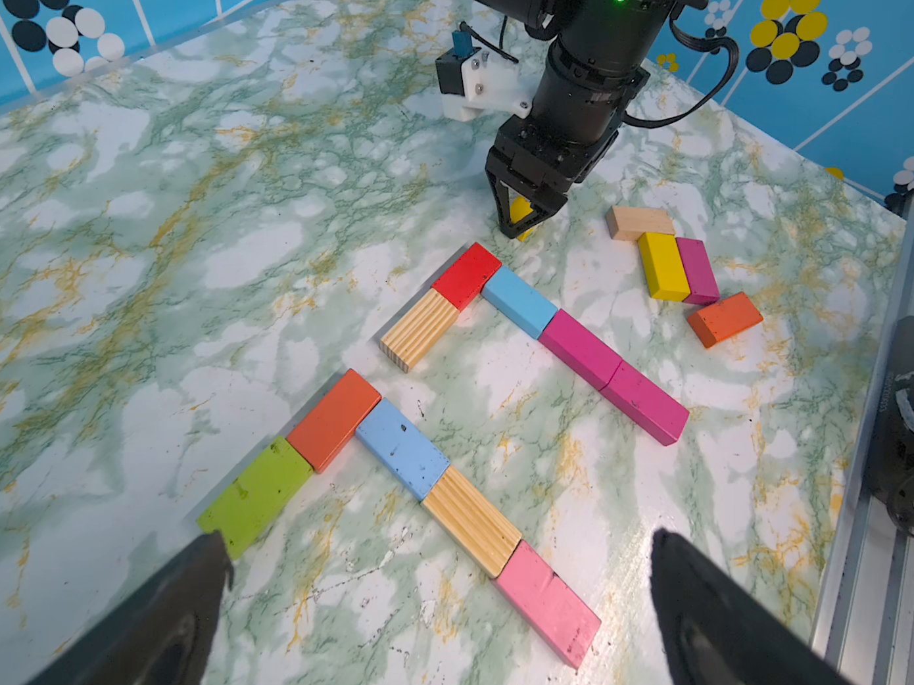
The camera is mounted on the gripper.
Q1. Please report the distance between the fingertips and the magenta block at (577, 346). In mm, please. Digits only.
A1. 278

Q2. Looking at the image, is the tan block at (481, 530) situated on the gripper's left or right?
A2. right

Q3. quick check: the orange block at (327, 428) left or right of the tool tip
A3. left

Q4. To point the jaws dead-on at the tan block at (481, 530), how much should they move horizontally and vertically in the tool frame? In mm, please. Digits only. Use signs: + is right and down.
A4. (32, 151)

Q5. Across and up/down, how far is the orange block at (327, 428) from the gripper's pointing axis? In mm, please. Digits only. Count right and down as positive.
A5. (-66, 108)

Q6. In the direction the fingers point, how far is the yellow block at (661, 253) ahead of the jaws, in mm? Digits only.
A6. 322

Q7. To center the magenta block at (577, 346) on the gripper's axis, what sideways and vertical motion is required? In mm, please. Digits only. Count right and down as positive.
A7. (116, 95)

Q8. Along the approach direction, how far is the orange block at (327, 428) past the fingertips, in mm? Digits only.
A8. 161

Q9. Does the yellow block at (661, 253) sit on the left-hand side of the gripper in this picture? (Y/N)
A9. N

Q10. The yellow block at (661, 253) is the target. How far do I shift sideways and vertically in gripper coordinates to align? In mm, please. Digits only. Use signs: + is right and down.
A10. (213, 56)

